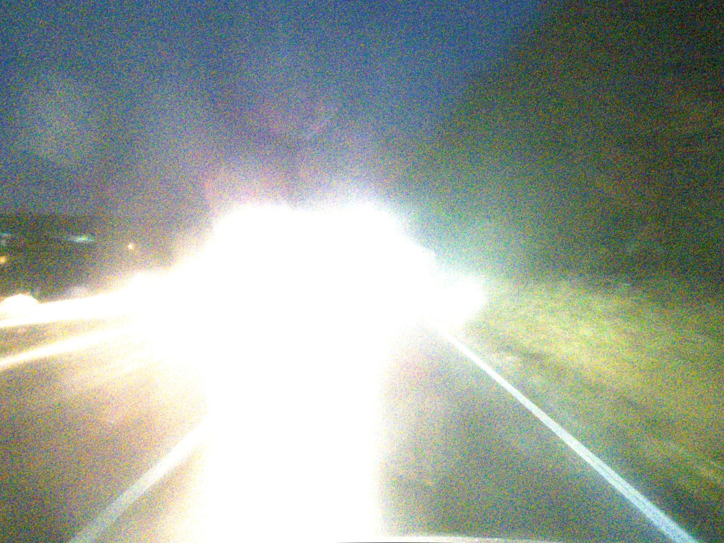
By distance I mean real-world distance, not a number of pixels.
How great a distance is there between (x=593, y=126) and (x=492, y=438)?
16.6 m

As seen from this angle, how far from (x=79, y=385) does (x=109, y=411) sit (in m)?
1.96

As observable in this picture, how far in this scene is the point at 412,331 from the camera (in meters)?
18.1

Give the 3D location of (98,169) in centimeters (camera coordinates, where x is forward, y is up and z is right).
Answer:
(3251, 428, -1152)

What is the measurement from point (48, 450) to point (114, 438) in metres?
0.58

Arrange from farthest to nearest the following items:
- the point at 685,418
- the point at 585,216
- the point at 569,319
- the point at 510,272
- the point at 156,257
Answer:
the point at 510,272 → the point at 585,216 → the point at 156,257 → the point at 569,319 → the point at 685,418

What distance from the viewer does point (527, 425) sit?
739cm

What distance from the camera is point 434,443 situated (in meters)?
6.52

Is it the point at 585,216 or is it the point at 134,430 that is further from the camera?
the point at 585,216

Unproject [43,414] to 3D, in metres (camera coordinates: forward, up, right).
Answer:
(7.80, -1.42, -3.33)

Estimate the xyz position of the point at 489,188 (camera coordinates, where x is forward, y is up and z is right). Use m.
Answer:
(36.93, 4.00, 6.51)

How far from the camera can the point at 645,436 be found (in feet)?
21.7

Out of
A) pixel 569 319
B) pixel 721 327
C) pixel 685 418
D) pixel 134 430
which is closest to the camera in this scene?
pixel 134 430

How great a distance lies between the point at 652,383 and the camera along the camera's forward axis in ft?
30.7

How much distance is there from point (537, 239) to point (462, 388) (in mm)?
21294

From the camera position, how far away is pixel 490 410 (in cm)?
798

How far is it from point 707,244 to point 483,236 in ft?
80.2

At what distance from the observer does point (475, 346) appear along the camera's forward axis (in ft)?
47.9

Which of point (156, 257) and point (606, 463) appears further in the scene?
point (156, 257)

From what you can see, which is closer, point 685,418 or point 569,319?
point 685,418

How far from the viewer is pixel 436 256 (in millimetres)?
52387

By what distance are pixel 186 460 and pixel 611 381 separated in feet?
21.9

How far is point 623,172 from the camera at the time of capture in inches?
678
